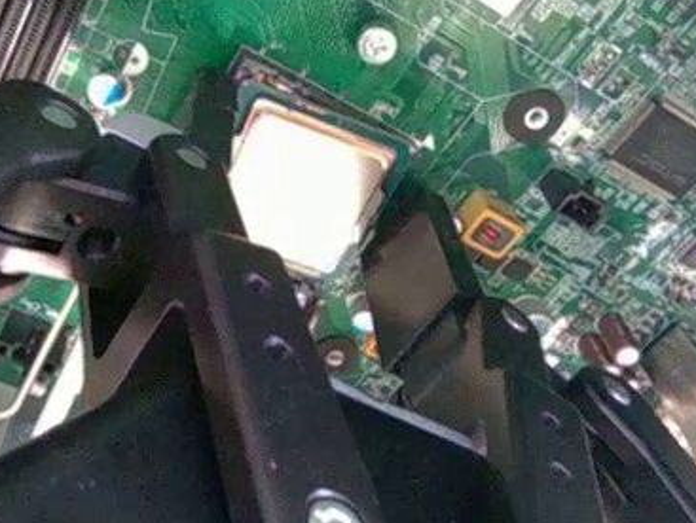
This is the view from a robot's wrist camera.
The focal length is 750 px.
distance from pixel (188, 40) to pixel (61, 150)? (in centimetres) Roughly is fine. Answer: 5 cm
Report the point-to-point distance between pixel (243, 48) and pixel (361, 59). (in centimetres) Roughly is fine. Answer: 2 cm
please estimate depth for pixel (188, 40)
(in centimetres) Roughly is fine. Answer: 14 cm
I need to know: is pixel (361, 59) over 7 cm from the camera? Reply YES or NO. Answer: YES
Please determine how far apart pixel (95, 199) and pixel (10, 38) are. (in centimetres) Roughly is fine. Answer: 5 cm
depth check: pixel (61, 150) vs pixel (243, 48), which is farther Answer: pixel (243, 48)
